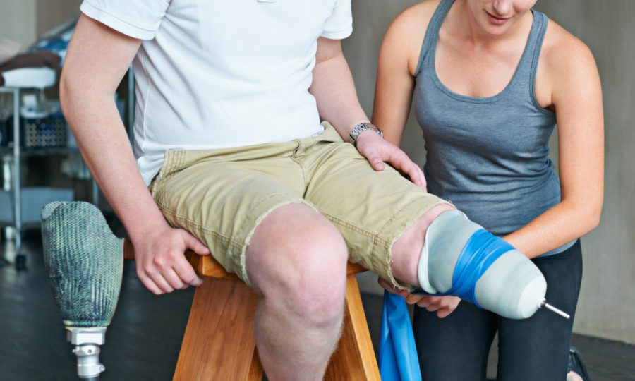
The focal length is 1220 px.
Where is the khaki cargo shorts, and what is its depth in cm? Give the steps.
Location: (283, 181)
Edges: (152, 188), (442, 200)
Apparent span = √((442 - 152)² + (200 - 188)²) = 290 px
Real span ≈ 44.0 cm
Depth = focal length · real span / apparent span = 1220 · 44.0 / 290 = 185.1 cm
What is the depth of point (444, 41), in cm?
223.1
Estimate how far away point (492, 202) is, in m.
2.234
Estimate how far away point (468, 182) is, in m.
2.241
